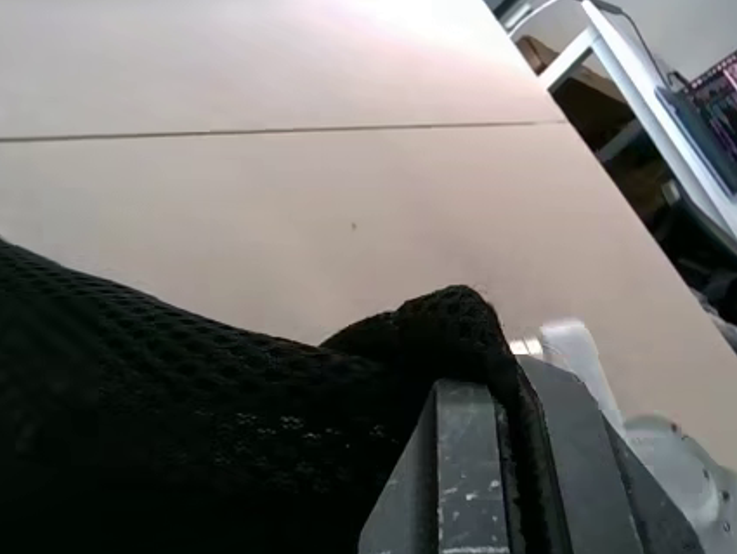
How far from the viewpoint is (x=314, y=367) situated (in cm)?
11.0

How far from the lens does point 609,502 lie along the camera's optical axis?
6.4cm

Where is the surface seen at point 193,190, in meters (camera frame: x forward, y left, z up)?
(0.290, 0.071, 0.035)

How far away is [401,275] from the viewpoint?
353 mm

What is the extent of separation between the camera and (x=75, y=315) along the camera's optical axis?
5.05 inches

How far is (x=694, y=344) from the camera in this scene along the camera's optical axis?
24.22 inches

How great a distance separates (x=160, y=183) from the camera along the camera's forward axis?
0.280 metres

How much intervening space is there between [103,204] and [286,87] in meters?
0.159

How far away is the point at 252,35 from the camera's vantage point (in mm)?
392

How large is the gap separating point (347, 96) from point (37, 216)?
0.233 m

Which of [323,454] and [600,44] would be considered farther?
[600,44]

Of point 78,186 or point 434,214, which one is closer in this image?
point 78,186

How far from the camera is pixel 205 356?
0.117 m

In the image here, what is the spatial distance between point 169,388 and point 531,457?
0.065 m

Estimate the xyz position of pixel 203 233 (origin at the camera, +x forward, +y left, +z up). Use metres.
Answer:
(0.278, 0.064, 0.017)

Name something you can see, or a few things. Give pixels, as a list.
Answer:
- black drawstring pouch (137, 464)

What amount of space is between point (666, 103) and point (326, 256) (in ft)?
4.351

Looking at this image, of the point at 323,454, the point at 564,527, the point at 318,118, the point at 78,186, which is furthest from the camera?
the point at 318,118
